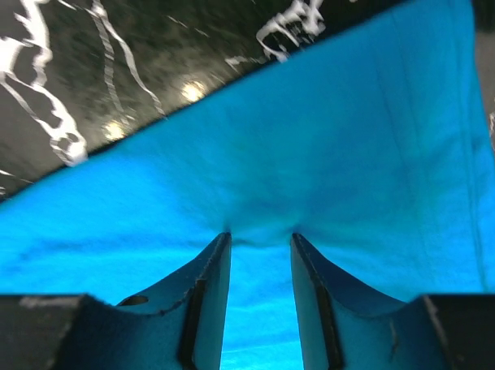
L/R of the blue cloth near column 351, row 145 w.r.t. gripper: right
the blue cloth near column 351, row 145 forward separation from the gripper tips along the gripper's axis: 1.0 cm
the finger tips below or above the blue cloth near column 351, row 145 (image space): below
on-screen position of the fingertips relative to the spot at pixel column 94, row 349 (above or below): above
